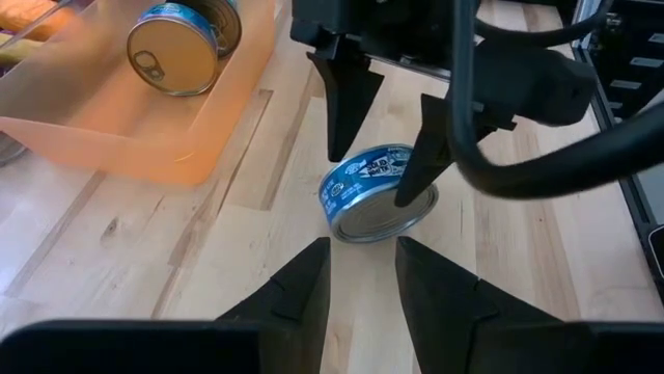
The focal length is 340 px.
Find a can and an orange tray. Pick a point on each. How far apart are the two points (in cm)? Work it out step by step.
Can: pixel (171, 42), depth ≈ 33.3 cm
Orange tray: pixel (84, 113), depth ≈ 35.7 cm
Offset across the image ≈ 12.4 cm
Depth offset = 35.7 − 33.3 = 2.4 cm
Distance = √(offset across the image² + depth offset²) = √(12.4² + 2.4²) = 12.6 cm
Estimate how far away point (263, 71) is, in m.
0.405
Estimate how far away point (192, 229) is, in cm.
28.3
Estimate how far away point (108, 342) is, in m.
0.035
